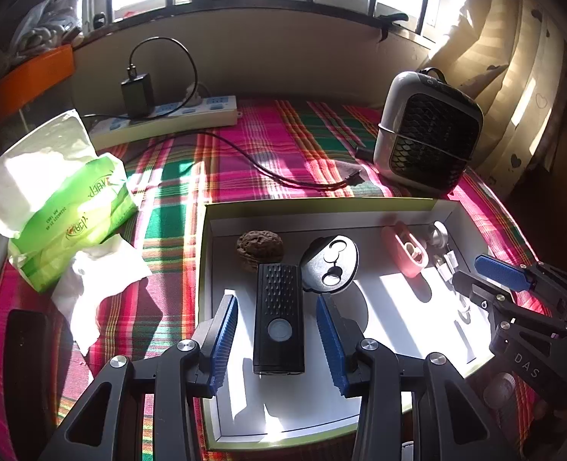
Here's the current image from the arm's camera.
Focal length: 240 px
- Checking: how far is the green tissue pack at x=74, y=216 from my camera right now in cm?
= 13.8
- I need to know: is the white box at x=314, y=213 nearer the camera than pixel x=116, y=146 is?
= yes
- How far away does pixel x=179, y=162 sit from the point where this was shot in cm?
= 24.4
- I need to know: is pixel x=361, y=131 nearer the camera than the bumpy black block at x=279, y=318 is?
= no
- Kindly provide the distance between the white box at x=314, y=213 and the bumpy black block at x=279, y=318. (Unit: cm)
= 8.6
- Is it pixel x=294, y=111 or pixel x=304, y=301 that's closer to the camera?
= pixel x=304, y=301
- For this image, determine the depth of pixel x=333, y=288. (Unit: cm)
= 13.9
